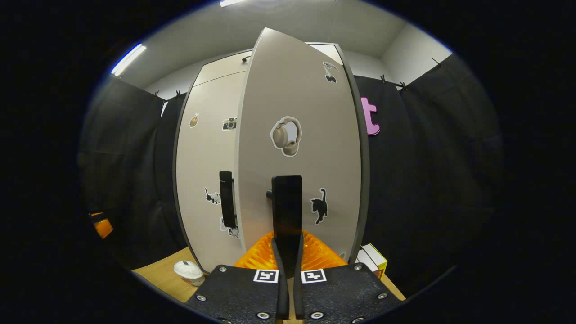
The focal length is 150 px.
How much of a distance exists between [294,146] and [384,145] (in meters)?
0.760

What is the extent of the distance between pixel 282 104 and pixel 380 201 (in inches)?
31.24

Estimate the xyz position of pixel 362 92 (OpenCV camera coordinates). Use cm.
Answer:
(46.6, -52.7, 72.5)

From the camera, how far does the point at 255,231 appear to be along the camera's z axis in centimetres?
13.7

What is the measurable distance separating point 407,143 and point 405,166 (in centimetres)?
16.4

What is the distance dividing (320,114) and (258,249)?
0.662 ft

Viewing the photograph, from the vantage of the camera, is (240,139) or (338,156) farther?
(338,156)

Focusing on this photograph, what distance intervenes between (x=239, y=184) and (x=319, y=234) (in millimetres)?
144

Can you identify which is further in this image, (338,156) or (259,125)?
(338,156)

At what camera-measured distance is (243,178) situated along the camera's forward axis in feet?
0.444

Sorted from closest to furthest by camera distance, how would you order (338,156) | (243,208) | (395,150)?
1. (243,208)
2. (338,156)
3. (395,150)

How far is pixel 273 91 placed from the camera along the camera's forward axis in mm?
157

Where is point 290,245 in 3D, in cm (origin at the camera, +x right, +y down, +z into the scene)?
(0.1, 8.4, 11.4)

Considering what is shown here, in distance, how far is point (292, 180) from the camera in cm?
12.9

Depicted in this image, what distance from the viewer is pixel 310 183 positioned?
181mm

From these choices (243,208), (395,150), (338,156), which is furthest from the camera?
(395,150)

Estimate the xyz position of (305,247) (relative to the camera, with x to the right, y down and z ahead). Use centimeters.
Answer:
(1.4, 7.9, 10.3)

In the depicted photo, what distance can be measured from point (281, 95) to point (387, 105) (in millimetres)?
907

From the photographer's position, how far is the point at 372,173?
2.266 ft

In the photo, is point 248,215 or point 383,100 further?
point 383,100

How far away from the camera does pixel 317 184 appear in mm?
187

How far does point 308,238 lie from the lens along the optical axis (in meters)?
0.118

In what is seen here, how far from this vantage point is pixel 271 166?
0.153 meters
